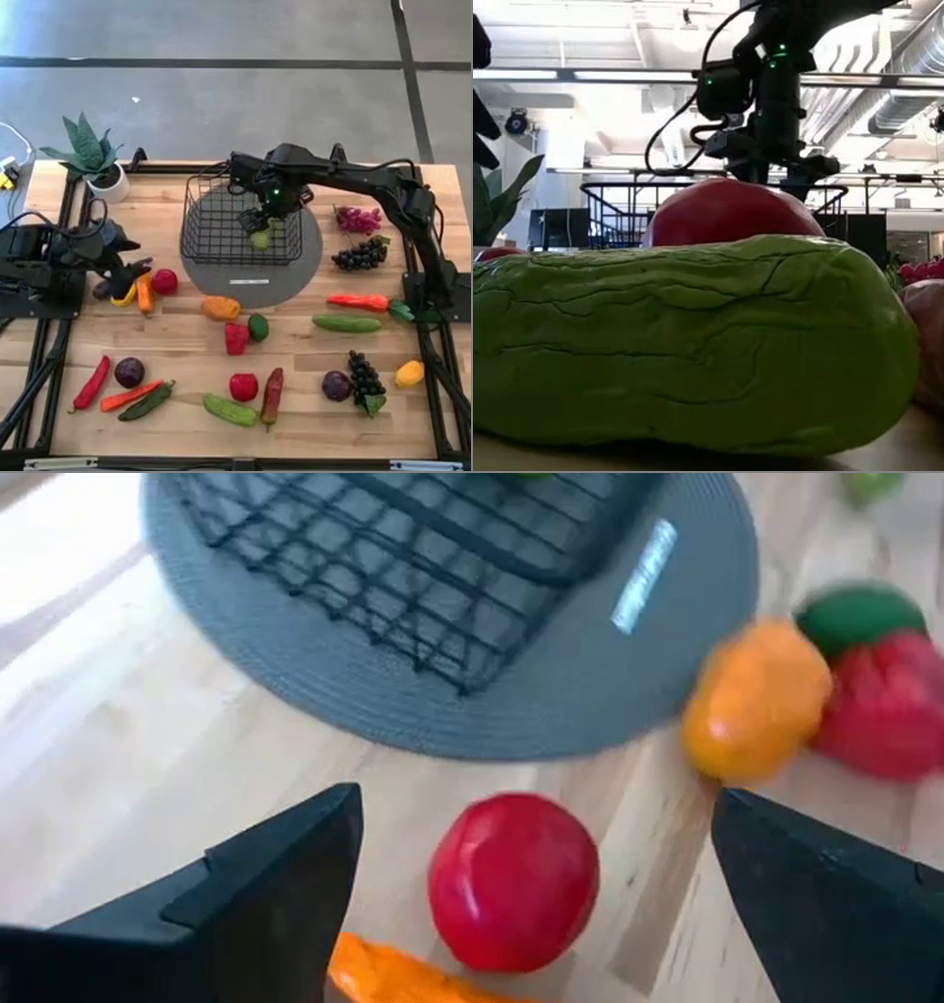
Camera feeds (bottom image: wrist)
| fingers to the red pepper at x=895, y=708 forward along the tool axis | 163mm. |
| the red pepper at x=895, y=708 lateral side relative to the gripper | Right. |
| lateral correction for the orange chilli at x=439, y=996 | Left. |
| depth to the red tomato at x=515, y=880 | 198mm. |
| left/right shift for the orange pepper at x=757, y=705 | Right by 105mm. |
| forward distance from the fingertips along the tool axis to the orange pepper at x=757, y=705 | 149mm. |
